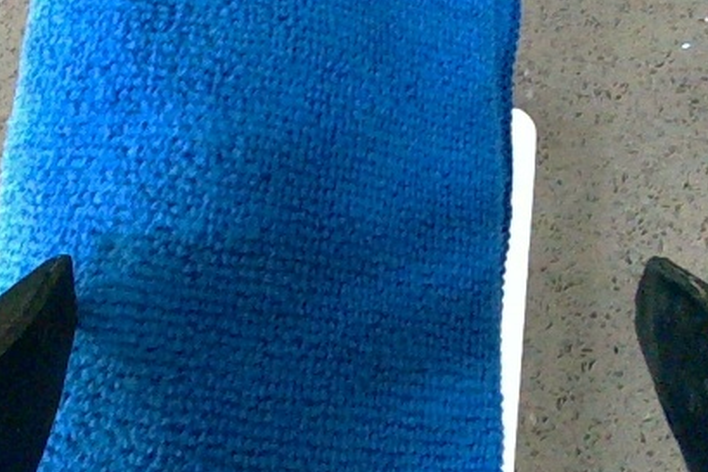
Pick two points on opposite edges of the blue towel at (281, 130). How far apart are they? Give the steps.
Actual size ≈ 9.0 cm
Edges: (10, 122), (507, 137)
Size in the image = √((507 - 10)² + (137 - 122)²) = 497 px
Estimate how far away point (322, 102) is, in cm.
11.3
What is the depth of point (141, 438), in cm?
9.5
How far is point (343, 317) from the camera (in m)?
0.107
